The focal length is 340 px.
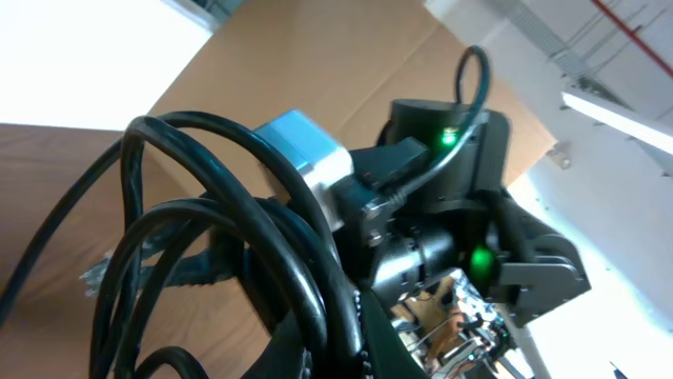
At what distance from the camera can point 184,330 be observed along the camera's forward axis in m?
0.599

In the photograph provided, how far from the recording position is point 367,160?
0.129 meters

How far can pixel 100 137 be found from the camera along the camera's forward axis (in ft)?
2.677

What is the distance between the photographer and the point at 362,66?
0.834 m

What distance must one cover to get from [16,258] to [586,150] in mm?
3796

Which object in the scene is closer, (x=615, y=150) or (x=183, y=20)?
(x=183, y=20)

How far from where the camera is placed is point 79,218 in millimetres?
603

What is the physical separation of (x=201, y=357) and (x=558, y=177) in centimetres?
347.8

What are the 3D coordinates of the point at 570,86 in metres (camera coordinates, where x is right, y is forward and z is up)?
(2.016, 2.946, 0.895)

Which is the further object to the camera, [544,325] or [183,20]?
[183,20]

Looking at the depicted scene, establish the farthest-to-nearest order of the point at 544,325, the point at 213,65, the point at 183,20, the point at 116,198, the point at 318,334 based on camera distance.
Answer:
the point at 213,65 > the point at 183,20 > the point at 116,198 > the point at 544,325 > the point at 318,334

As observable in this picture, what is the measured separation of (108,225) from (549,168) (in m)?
3.505

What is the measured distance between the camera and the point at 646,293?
3124 millimetres

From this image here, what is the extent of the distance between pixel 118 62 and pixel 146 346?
22.72 inches

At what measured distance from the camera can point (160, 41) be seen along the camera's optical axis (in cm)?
76.8

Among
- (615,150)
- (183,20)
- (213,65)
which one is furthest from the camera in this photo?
(615,150)

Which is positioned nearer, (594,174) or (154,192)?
(154,192)

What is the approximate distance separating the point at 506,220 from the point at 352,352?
0.173 metres

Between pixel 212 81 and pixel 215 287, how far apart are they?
0.523 metres

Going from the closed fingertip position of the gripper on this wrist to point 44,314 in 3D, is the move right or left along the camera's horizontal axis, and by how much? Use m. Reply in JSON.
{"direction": "left", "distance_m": 0.390}

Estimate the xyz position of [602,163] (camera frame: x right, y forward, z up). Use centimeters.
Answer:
(239.6, 308.0, 23.7)

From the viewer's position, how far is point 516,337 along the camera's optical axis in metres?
0.248

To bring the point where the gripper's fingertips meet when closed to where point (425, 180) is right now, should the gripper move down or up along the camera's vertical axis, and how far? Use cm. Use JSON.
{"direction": "up", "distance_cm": 3.7}

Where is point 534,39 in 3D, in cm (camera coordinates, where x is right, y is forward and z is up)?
(169.1, 292.4, 129.7)

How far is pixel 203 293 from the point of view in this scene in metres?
0.700

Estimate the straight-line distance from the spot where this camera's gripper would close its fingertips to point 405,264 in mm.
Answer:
110

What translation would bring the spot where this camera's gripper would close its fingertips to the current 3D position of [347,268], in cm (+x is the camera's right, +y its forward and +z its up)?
(0.5, 6.9, -0.4)
